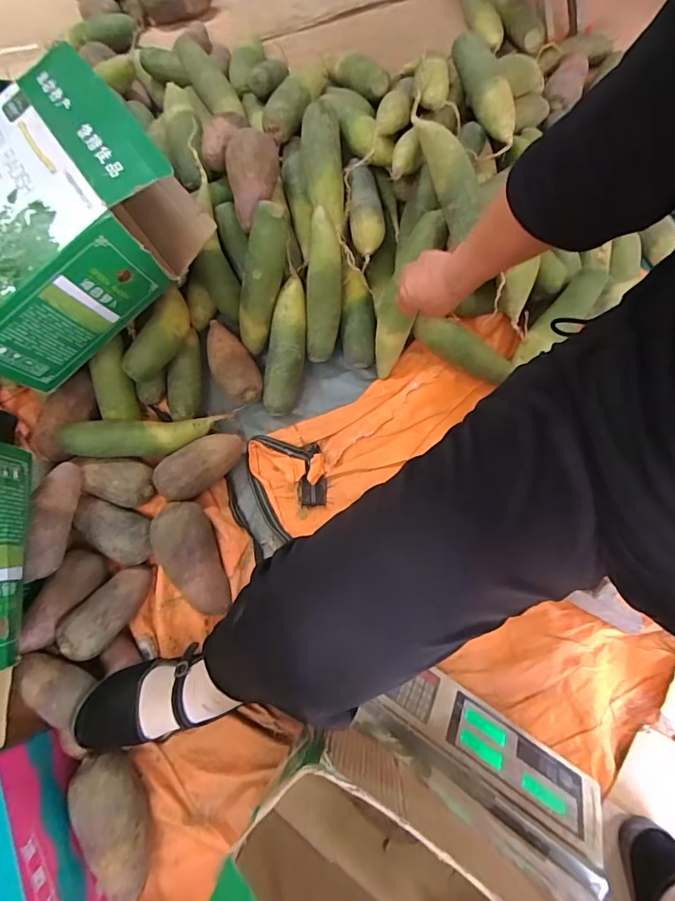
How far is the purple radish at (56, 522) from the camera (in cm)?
61.5
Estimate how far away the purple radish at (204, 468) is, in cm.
68.6
